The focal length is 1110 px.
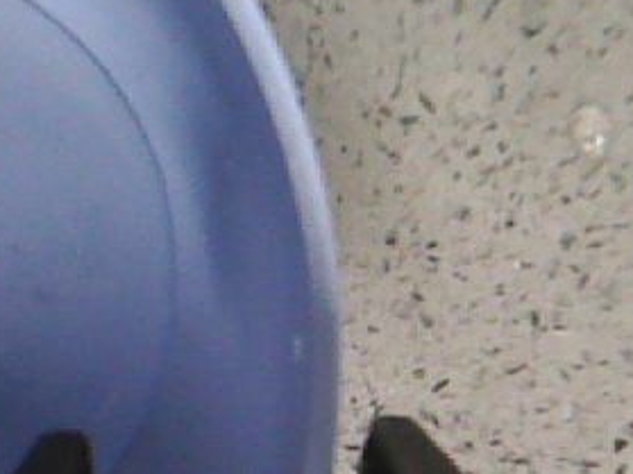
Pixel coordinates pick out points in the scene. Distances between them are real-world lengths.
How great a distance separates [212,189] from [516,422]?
0.067 m

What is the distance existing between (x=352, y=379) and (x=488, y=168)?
0.136 ft

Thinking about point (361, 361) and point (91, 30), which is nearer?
point (91, 30)

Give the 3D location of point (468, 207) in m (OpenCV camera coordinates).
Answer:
(0.025, -0.005, 0.184)

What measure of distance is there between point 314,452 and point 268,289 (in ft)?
0.081

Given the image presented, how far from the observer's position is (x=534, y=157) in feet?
0.601

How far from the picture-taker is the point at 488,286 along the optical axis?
0.185 m

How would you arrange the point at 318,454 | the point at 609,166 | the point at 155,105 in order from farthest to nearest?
the point at 609,166 > the point at 155,105 > the point at 318,454

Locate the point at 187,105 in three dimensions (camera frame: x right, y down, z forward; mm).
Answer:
(-18, -18, 154)

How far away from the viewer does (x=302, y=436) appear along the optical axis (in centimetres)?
13.2

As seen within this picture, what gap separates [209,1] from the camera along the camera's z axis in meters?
0.131

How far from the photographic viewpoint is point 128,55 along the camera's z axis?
0.527 feet

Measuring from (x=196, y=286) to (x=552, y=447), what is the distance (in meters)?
0.066

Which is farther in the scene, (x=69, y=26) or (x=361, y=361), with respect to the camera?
(x=361, y=361)

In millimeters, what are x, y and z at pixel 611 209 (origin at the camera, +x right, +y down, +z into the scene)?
(47, -4, 184)

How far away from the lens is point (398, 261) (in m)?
0.185

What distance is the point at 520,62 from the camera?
18.2cm

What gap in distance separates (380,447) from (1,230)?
87 millimetres

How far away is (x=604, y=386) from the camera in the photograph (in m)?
0.186

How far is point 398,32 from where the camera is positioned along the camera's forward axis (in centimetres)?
18.2

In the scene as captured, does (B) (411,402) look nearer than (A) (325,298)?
No

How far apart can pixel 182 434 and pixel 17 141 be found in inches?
2.05

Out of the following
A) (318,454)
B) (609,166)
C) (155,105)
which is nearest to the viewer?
(318,454)
